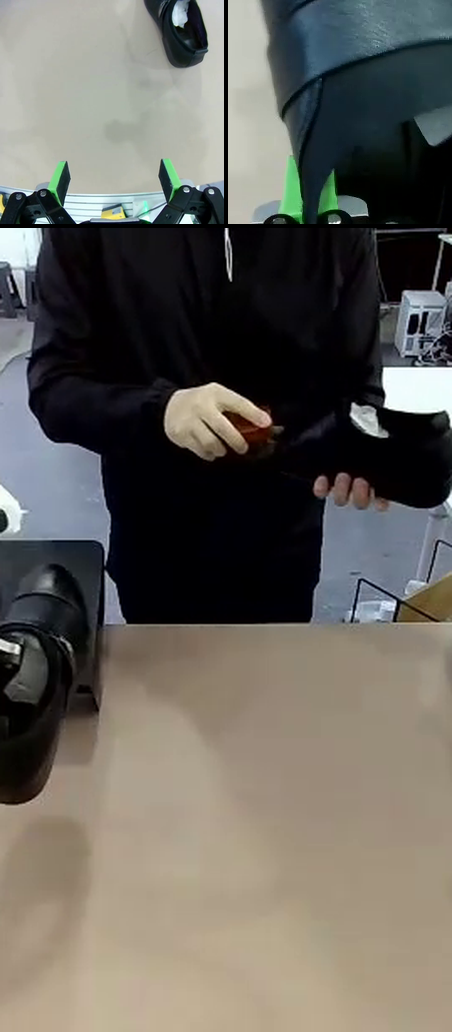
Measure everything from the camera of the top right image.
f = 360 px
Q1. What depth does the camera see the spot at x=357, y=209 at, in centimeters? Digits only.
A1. 11.9

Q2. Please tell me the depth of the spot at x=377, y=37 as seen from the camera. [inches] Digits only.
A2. 3.5

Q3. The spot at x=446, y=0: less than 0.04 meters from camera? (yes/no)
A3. no

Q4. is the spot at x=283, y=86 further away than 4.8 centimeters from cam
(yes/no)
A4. yes

